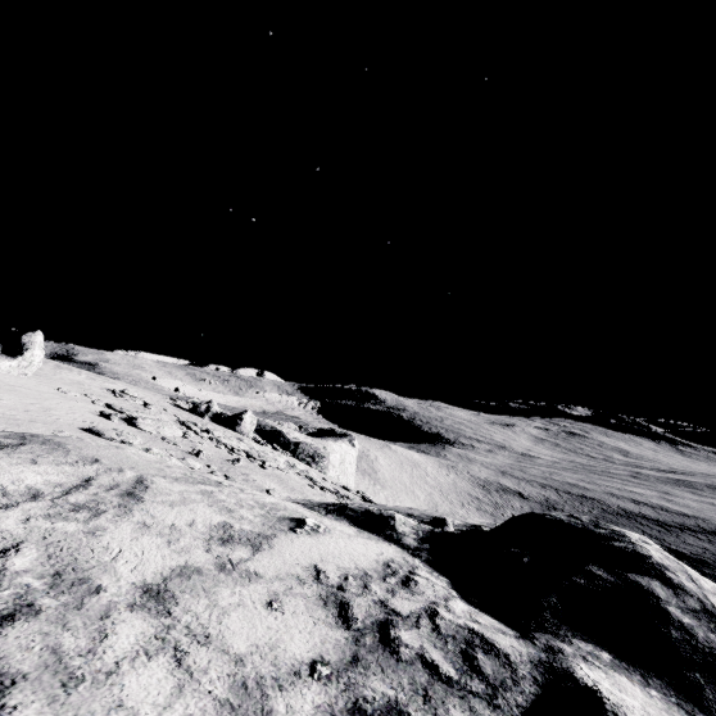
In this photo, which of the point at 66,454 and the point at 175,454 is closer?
the point at 66,454

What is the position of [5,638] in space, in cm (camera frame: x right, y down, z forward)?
(-321, 258, 359)

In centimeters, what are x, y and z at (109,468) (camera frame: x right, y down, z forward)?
(-502, 229, 814)

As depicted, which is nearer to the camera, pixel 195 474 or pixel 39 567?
pixel 39 567

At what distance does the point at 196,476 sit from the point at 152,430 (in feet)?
38.2

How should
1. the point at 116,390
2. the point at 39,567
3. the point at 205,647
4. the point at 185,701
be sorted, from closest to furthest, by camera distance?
the point at 185,701
the point at 205,647
the point at 39,567
the point at 116,390

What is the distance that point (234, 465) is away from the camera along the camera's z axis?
20571mm

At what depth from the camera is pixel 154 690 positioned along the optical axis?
11.7 feet

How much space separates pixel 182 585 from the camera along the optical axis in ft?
16.8

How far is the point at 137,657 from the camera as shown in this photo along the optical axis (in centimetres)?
386

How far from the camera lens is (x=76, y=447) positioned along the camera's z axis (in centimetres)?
883

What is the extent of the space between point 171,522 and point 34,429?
900 centimetres

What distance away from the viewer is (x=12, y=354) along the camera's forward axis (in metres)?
19.4

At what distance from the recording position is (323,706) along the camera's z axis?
4001mm

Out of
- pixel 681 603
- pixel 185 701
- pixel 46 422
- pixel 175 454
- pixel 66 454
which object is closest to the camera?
pixel 185 701

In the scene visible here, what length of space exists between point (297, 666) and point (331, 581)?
183 cm

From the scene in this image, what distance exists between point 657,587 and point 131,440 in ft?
53.0

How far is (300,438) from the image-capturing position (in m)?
48.6

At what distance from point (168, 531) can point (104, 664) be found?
9.00ft

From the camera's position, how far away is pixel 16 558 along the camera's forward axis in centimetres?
469

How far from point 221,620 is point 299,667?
1.07 metres

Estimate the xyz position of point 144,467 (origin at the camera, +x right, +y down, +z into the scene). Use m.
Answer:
(-4.67, 2.45, 8.81)

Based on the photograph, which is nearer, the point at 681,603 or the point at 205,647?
the point at 205,647
